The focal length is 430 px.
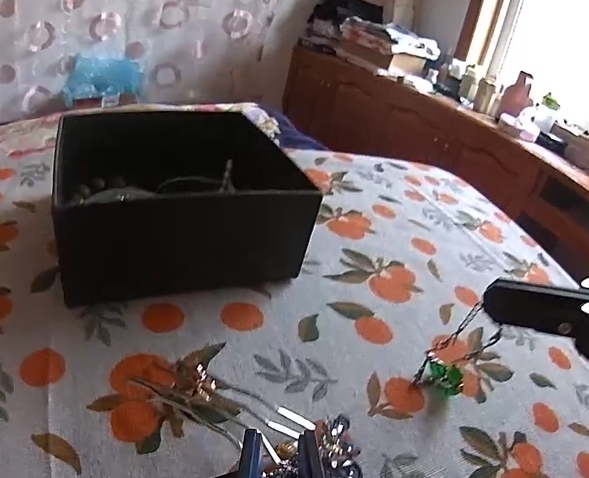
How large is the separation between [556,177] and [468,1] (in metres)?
1.13

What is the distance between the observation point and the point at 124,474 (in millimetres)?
126

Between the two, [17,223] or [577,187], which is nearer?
[17,223]

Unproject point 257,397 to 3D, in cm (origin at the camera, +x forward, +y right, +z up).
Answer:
(17.0, -1.5, -6.5)

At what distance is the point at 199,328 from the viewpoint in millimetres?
196

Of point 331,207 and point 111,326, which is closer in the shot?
point 111,326

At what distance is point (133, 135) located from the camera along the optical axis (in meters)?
0.27

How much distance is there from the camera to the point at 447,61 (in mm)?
1825

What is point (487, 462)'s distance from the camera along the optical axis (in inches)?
6.51

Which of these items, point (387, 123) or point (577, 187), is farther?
point (387, 123)

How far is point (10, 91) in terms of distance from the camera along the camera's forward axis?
1.61 meters

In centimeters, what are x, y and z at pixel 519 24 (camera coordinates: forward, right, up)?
(167.0, 104.1, 108.0)

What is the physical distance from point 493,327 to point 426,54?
71.68 inches

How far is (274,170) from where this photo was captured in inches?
10.09

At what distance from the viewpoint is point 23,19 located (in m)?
1.47

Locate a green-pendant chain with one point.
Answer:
(444,374)

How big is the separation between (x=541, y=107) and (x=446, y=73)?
19.87 inches

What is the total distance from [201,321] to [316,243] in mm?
107
